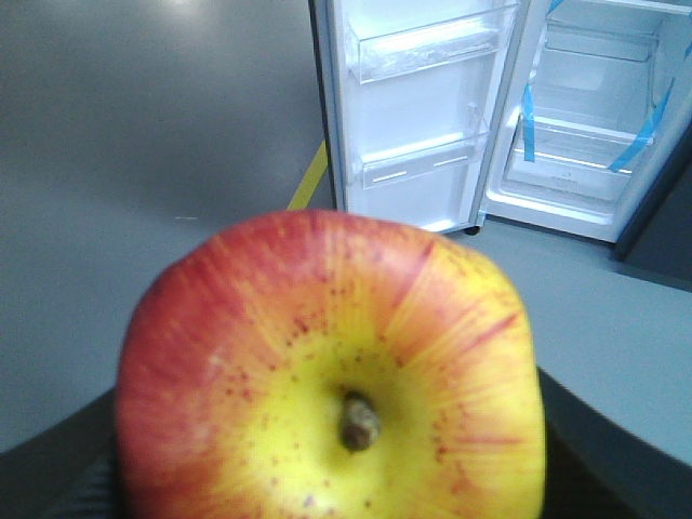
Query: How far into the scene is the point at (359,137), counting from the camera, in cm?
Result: Its depth is about 105.2 centimeters.
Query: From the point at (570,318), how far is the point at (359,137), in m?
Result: 0.716 meters
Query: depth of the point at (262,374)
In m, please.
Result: About 0.082 meters from the camera.
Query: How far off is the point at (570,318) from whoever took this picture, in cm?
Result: 132.8 centimeters or so.
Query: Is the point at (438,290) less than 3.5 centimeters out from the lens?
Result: No
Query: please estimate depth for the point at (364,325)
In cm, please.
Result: 8.4 centimeters or so.
